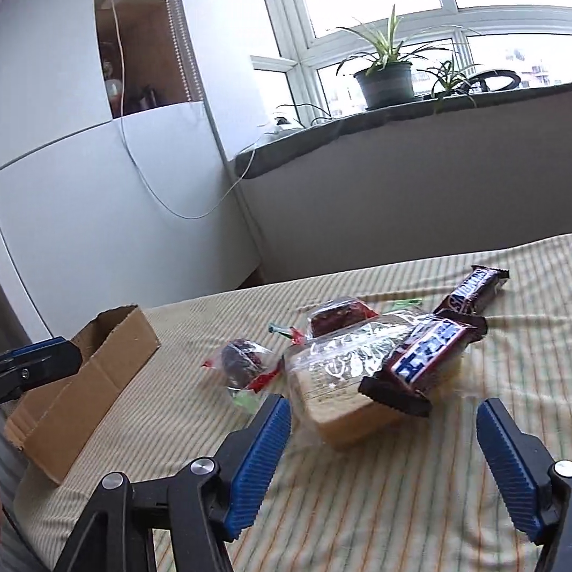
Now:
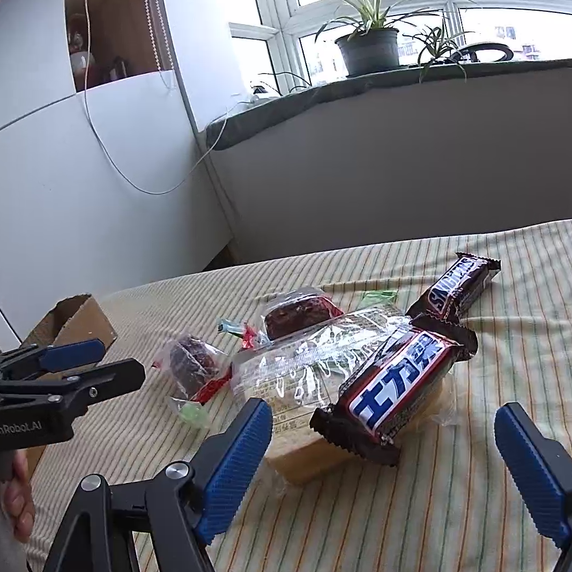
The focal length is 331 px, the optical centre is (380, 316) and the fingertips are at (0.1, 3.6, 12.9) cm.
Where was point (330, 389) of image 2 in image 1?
[371, 367]
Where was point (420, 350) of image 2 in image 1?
[443, 330]
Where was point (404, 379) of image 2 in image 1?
[432, 350]
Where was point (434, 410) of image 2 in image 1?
[456, 385]
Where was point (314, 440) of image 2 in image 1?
[358, 407]
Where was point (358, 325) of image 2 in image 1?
[392, 322]
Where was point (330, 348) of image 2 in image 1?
[370, 338]
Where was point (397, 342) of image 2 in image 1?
[425, 326]
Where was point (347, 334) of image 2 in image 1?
[383, 328]
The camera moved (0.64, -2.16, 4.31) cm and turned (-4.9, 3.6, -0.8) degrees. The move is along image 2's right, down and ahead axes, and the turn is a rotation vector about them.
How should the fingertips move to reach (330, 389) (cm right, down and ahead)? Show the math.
Match in image 1: (371, 367)
Lens distortion: small
With the camera's turn undone = (371, 367) rotated by (4.9, -3.6, 0.8) degrees = (350, 338)
Shift in y = 338 − 389 = -51 px
Pixels from centre = 338 − 316 = 22 px
Depth = (focal length × move down − pixels from centre × move ahead) / shift = (331 × (-2.16) − 22 × 4.31) / (-51) = (-714.96 − 94.82) / (-51) = -809.78 / (-51) = 15.9 cm
Right of the camera = (x − centre x) × depth / focal length = (330 − 380) × 15.9 / 331 = -2.4 cm
Down from the camera = (y − centre y) × depth / focal length = (389 − 316) × 15.9 / 331 = 3.5 cm
Offset = (right, down, depth) − fingertips = (-2.4, 3.5, 15.9) − (0.1, 3.6, 12.9) = (-2.5, -0.1, 3.0) cm
If I closed now, would that point be between the fingertips? no
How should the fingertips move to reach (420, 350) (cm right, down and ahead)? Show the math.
Match in image 1: (443, 330)
Lens distortion: small
With the camera's turn undone = (443, 330) rotated by (4.9, -3.6, 0.8) degrees = (422, 302)
Shift in y = 302 − 350 = -48 px
Pixels from centre = 302 − 316 = -14 px
Depth = (focal length × move down − pixels from centre × move ahead) / shift = (331 × (-2.16) − (-14) × 4.31) / (-48) = (-714.96 − (-60.34)) / (-48) = -654.62 / (-48) = 13.6 cm
Right of the camera = (x − centre x) × depth / focal length = (420 − 380) × 13.6 / 331 = 1.6 cm
Down from the camera = (y − centre y) × depth / focal length = (350 − 316) × 13.6 / 331 = 1.4 cm
Offset = (right, down, depth) − fingertips = (1.6, 1.4, 13.6) − (0.1, 3.6, 12.9) = (1.5, -2.2, 0.7) cm
If I closed now, would that point be between the fingertips? no
